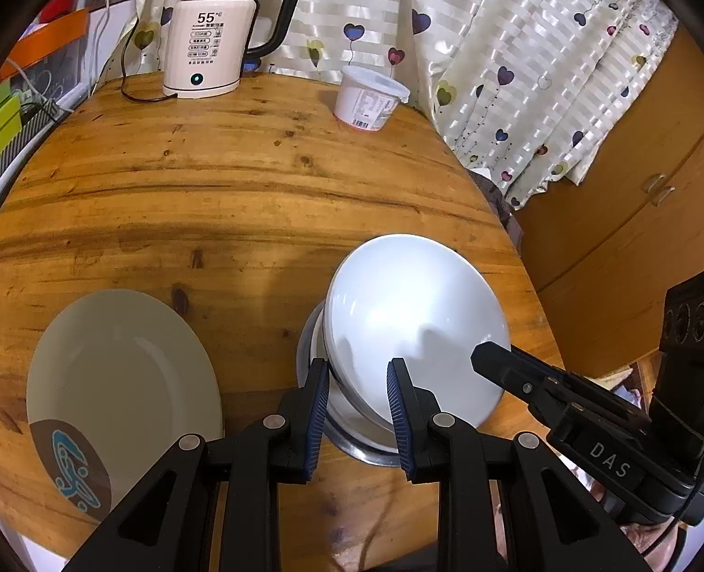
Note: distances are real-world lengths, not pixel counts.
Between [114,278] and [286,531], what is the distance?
22.6 centimetres

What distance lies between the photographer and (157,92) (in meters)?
0.316

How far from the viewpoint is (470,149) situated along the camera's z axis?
0.824m

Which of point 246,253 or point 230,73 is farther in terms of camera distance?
point 230,73

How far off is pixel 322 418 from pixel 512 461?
0.066 m

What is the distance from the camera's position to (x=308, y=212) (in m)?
0.275

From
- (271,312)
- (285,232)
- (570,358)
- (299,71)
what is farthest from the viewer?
(570,358)

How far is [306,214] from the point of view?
27.3 centimetres

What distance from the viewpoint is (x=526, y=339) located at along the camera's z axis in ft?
0.981

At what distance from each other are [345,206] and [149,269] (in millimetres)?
206

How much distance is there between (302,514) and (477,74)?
2.747ft

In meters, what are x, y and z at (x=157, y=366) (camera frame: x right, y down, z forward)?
(-0.115, 0.046, 0.133)

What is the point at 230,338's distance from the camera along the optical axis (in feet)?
0.611

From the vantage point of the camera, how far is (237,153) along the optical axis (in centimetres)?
28.7

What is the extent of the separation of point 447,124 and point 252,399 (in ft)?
2.625

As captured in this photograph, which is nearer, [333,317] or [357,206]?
[333,317]

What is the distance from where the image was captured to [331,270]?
24.8 cm

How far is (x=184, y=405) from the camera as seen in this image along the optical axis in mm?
128

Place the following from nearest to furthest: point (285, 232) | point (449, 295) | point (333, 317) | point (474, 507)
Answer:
point (474, 507), point (333, 317), point (449, 295), point (285, 232)

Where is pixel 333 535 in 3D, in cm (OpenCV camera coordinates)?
(-1.3, 16.8, 13.5)

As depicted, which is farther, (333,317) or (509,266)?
(509,266)

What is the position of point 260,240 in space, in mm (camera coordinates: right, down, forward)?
(-81, -41, 238)

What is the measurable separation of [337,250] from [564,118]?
91.1 cm
